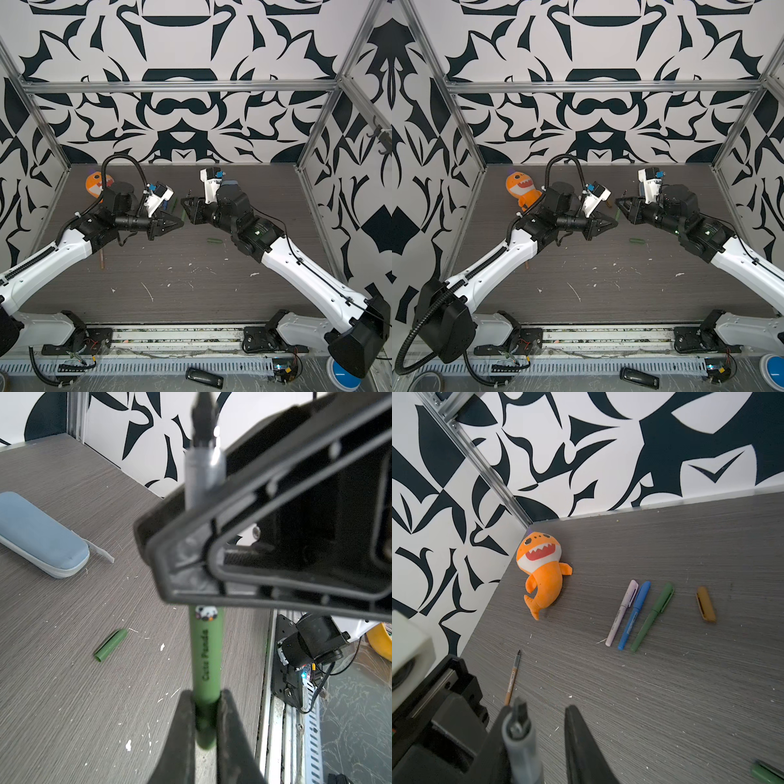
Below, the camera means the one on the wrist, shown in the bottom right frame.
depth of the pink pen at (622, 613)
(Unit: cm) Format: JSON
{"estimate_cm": 46}
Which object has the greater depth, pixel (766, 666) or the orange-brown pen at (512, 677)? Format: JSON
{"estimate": "orange-brown pen at (512, 677)"}
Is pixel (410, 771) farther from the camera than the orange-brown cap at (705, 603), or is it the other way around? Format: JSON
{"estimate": "orange-brown cap at (705, 603)"}
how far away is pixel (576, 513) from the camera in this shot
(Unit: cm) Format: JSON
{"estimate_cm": 74}
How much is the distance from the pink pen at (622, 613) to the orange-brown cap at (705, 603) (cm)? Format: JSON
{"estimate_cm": 13}
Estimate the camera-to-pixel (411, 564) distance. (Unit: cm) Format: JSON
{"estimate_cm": 53}
